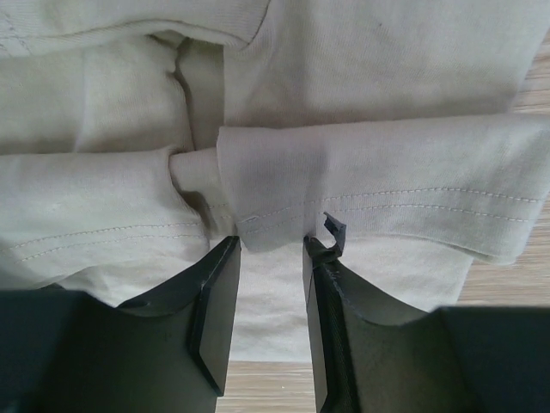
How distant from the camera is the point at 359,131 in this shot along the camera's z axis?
11.8 centimetres

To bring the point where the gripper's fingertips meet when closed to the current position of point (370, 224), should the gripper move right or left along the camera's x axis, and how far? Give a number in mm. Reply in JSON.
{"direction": "right", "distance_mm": 42}

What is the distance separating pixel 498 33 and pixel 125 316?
133 millimetres

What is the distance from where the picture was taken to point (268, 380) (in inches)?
9.73

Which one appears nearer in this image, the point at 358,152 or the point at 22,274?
the point at 358,152

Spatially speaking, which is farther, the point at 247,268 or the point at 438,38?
the point at 247,268

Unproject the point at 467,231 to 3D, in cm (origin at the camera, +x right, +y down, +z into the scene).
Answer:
(7.4, 1.0, 12.9)

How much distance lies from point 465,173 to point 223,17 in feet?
0.32

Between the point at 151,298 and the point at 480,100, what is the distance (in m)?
0.13

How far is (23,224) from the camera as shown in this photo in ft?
0.42

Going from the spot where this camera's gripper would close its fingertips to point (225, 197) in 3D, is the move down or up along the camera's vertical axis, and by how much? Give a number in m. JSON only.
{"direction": "up", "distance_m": 0.021}

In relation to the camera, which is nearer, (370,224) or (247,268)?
(370,224)

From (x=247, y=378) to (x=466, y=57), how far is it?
237mm

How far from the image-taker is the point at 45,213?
12.5cm

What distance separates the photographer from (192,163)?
0.395 ft

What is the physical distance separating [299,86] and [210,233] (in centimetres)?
7.2

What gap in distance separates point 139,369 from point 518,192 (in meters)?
0.13

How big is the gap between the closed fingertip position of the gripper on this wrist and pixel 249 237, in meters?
0.01

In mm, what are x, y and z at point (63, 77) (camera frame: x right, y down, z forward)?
(-78, -47, 121)

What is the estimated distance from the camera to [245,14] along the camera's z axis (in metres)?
0.10

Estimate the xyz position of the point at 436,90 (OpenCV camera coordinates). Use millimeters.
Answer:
(57, -41, 119)

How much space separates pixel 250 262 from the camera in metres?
0.17

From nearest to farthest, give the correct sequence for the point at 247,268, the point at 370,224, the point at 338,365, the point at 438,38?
the point at 338,365 < the point at 438,38 < the point at 370,224 < the point at 247,268

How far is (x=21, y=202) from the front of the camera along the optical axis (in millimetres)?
122

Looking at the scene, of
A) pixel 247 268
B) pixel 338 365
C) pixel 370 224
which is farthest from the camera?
pixel 247 268

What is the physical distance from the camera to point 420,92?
119 millimetres

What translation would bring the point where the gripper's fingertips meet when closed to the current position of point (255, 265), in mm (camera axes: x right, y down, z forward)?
(-8, 12, 19)
